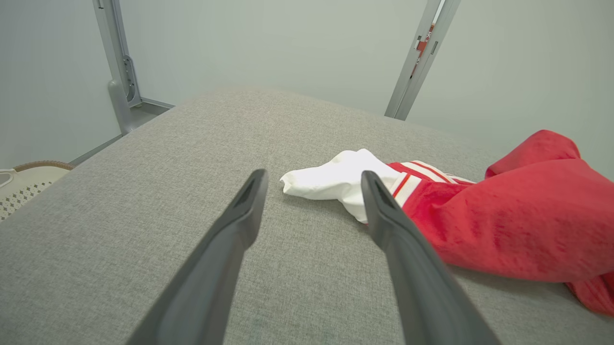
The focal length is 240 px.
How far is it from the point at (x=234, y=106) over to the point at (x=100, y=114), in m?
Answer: 0.517 metres.
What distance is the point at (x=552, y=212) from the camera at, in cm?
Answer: 17.0 centimetres.
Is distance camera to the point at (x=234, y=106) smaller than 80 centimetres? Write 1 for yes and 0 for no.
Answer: 1
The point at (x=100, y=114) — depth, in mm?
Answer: 634 millimetres.
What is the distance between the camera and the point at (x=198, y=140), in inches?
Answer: 11.7 inches.
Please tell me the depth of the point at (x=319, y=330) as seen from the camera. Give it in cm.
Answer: 16.1 centimetres.
